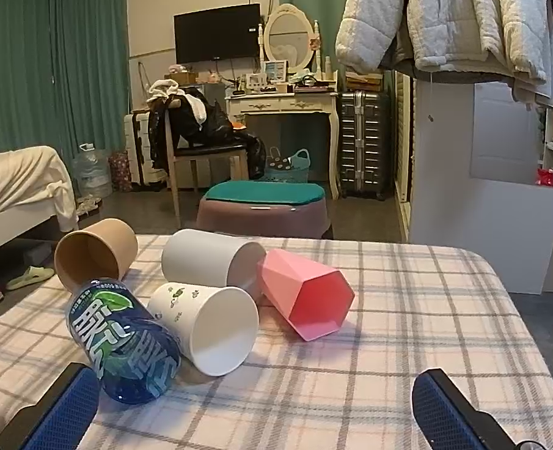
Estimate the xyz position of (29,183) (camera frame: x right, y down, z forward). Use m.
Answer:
(-1.147, -0.219, 1.486)

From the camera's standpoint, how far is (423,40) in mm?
906

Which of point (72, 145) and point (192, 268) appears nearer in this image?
point (192, 268)

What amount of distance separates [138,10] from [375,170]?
2515mm

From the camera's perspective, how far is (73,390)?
88 millimetres

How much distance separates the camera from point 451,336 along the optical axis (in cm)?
31.9

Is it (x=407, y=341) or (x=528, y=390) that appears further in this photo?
(x=407, y=341)

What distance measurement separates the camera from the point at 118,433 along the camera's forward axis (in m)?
0.225

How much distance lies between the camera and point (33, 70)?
298.3cm

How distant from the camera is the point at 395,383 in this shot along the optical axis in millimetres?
271

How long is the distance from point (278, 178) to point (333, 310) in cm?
179.2

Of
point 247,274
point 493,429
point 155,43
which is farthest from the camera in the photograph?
point 155,43

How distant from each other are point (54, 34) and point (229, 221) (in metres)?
3.714

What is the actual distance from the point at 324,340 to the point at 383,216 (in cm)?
199.2

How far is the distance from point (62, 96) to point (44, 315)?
390.4cm

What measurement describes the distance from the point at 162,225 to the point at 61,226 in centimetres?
64.6

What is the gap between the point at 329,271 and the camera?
321 millimetres

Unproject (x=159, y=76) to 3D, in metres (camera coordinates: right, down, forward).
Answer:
(-1.007, -1.326, 3.038)

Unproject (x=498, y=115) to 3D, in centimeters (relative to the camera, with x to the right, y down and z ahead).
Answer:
(95.5, -48.8, 137.8)

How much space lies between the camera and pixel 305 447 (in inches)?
8.60

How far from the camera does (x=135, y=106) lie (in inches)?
126.65

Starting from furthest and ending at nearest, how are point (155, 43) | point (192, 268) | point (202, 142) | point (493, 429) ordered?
point (155, 43) > point (202, 142) > point (192, 268) > point (493, 429)

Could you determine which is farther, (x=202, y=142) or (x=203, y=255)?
(x=202, y=142)
